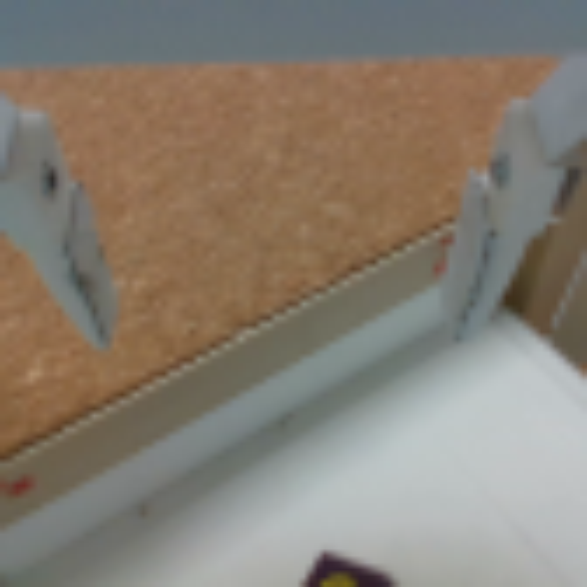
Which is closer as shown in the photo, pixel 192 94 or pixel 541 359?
pixel 192 94

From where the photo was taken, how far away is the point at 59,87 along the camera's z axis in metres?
0.349

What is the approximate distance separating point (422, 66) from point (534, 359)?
0.509 feet

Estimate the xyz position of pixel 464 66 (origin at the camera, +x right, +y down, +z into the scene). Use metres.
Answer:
(0.079, -0.110, 0.357)

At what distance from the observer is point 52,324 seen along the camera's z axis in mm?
266

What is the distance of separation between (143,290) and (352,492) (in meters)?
0.134

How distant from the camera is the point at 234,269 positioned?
0.922ft

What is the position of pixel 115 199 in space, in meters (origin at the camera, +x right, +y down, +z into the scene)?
(-0.076, -0.039, 0.304)

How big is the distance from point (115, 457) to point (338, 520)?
0.107m

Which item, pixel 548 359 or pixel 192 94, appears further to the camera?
pixel 548 359

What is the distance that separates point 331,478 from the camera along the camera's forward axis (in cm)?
33.4

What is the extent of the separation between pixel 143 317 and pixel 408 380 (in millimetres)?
150

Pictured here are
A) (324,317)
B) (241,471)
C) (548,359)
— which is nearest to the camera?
(324,317)

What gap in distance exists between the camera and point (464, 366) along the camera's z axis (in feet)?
1.205

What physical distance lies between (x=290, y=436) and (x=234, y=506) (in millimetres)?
41

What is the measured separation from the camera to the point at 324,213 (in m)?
0.300

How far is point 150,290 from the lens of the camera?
0.275 meters

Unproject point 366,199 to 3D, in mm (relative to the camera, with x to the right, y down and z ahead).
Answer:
(28, -40, 305)

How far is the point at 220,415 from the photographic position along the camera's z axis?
12.76 inches

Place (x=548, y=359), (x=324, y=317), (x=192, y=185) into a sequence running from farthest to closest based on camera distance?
1. (x=548, y=359)
2. (x=192, y=185)
3. (x=324, y=317)

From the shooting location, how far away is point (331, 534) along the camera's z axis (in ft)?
1.044

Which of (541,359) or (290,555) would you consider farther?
(541,359)

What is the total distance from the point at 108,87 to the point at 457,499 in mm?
249
